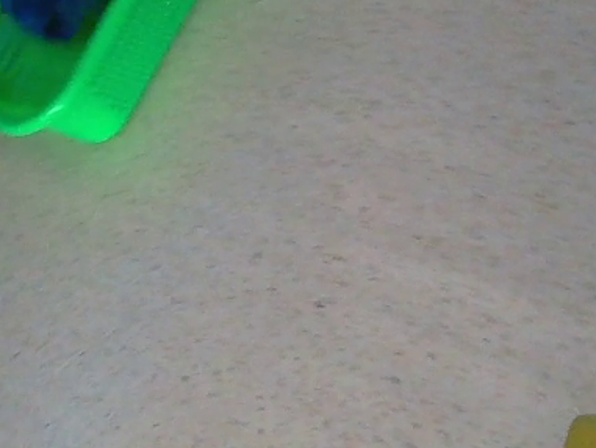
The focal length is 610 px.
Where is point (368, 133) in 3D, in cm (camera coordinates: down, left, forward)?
(-6.6, -5.1, 45.2)

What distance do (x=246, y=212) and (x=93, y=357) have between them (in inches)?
6.80

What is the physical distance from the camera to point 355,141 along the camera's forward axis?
45.4 centimetres

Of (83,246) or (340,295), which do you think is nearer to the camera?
(340,295)

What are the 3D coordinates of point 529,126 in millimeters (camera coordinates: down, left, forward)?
(-63, -148, 404)

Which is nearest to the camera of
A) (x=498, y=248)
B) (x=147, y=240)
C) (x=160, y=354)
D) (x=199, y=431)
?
(x=498, y=248)

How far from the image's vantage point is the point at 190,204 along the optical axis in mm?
499

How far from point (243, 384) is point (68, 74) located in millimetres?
388

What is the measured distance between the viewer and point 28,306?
538 millimetres

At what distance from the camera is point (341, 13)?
50.3cm

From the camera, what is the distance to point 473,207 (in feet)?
1.313

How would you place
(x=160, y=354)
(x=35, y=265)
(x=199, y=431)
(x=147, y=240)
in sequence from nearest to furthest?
(x=199, y=431)
(x=160, y=354)
(x=147, y=240)
(x=35, y=265)

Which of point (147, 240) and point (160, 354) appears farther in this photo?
point (147, 240)

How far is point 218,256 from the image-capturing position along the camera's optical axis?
46.9 centimetres

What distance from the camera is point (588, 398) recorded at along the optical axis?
1.106ft

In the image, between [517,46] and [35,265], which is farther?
[35,265]

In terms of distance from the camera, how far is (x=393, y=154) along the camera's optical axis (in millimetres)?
437

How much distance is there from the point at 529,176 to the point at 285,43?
23.4 cm

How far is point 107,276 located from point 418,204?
26.5 cm

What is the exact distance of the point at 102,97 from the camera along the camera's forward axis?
507 millimetres

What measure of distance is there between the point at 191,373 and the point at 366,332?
135mm

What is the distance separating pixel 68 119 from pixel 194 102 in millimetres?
111

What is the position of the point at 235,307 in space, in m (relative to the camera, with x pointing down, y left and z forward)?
(0.061, 0.046, 0.446)
